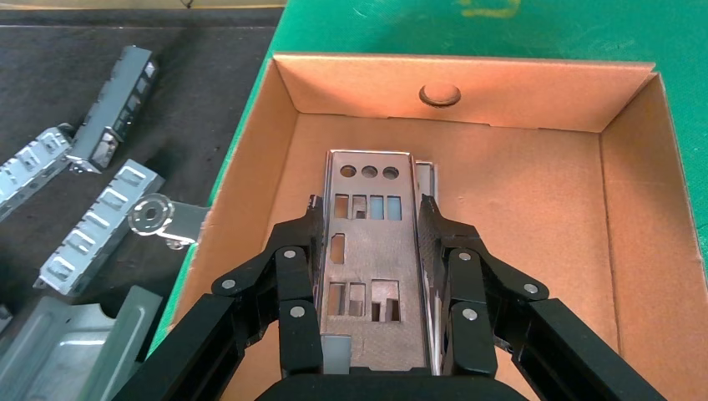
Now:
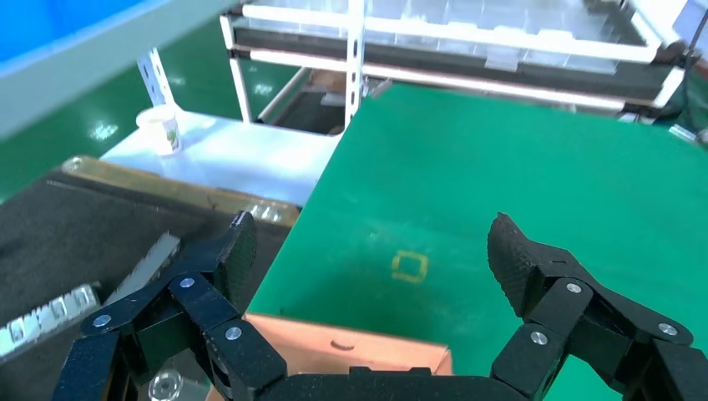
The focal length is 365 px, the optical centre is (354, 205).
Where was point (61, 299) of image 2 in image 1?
[28, 148]
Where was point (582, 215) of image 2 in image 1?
out of view
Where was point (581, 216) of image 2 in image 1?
out of view
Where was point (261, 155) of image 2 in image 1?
out of view
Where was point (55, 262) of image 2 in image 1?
[16, 112]
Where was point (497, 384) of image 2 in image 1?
on the gripper
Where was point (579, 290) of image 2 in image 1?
on the gripper
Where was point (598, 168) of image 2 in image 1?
out of view
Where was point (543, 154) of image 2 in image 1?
out of view
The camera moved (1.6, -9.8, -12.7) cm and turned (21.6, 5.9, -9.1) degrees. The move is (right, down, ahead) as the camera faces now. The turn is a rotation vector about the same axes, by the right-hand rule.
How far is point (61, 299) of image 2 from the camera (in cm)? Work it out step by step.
Match in image 1: (28, 148)
Lens distortion: small
With the camera's turn undone = (28, 148) rotated by (-21.6, -5.9, 9.1) degrees = (-37, 229)
Shift in x = -37 - 61 = -98 px
Pixels from centre = -37 - 354 = -391 px
Depth = (focal length * move right - pixels from centre * move ahead) / shift = (365 * 1.6 - (-391) * (-12.7)) / (-98) = (584 - 4965.7) / (-98) = -4381.7 / (-98) = 44.7 cm
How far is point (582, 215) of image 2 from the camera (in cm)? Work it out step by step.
Match in image 1: out of view, so can't triangulate
Depth ≈ 47.2 cm
